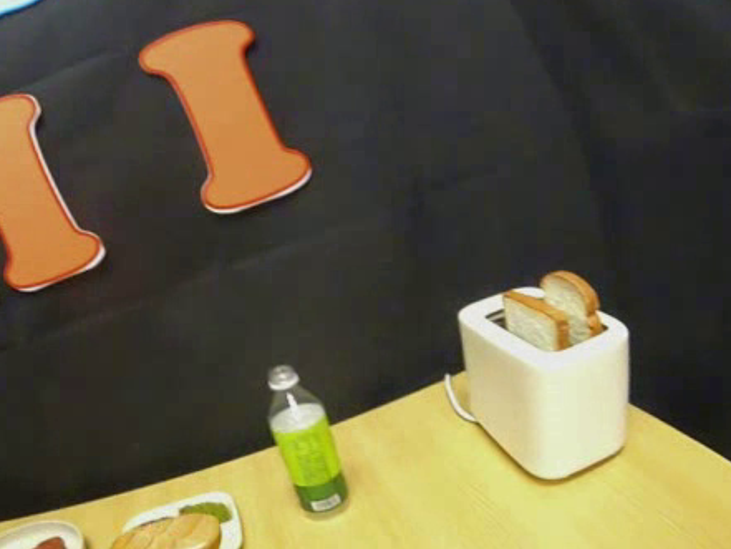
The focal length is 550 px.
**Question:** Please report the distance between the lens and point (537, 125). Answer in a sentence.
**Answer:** The estimated depth of point (537, 125) from the camera is 34.8 in.

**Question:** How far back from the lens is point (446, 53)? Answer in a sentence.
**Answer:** The z-distance from the camera to point (446, 53) is 32.0 in.

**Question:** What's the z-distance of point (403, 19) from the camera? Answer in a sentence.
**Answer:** From the viewpoint of this photo, point (403, 19) is 30.8 in away.

